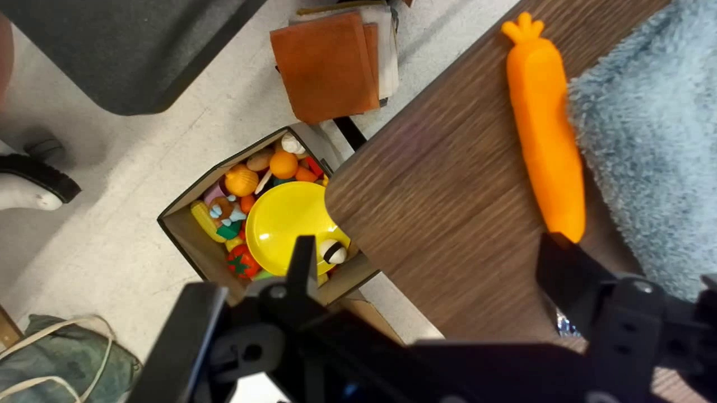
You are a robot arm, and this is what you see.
What's the distance to the spot at (500, 328) from the camera position in centimeters? Just the number.
=> 20.4
How long would a straight line from the spot at (686, 57) to the spot at (136, 289) be in centimeters? Just the number.
=> 108.2
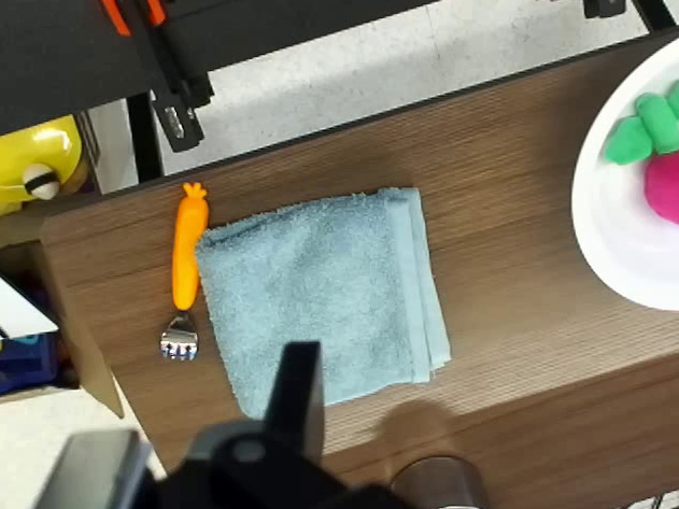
What's the distance to the spot at (523, 483) from the camera position in centimeters? Just the number.
=> 73.7
How long would a straight line from the table near (511, 245) to the spot at (523, 483) be in centimeters? Just the number.
=> 26.6
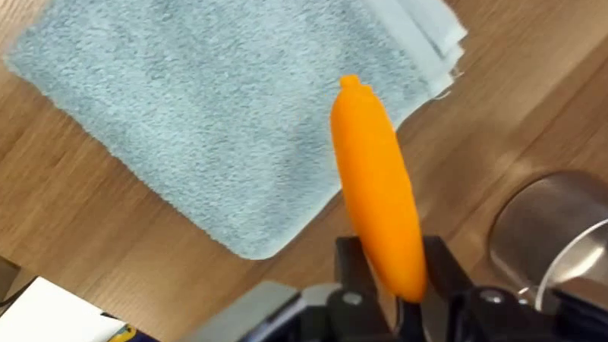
What's the distance to the folded blue-grey towel near (195, 105) from the camera position in centimeters? Just the number.
=> 27.3
How long would a straight line from the spot at (452, 9) to the folded blue-grey towel near (195, 105) be in centimeters? Just the number.
=> 15.1
